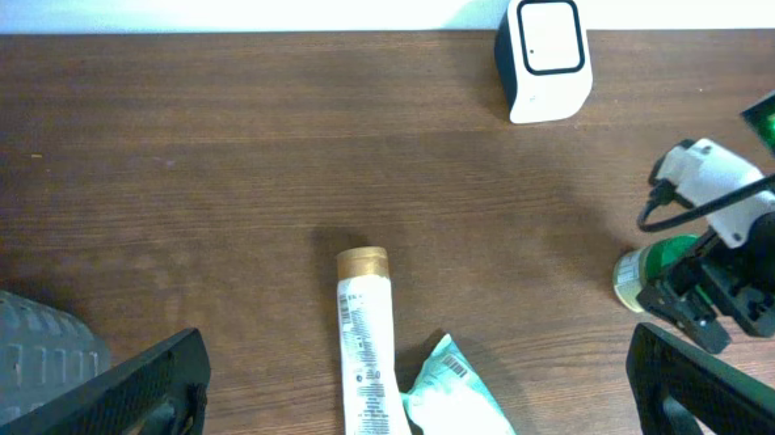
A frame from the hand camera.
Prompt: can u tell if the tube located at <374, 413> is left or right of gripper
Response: left

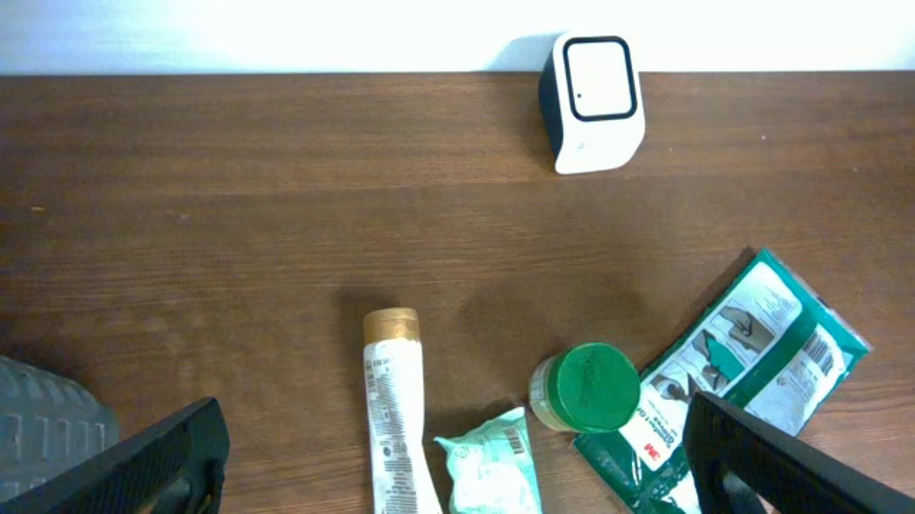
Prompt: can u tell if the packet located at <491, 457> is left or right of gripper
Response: right

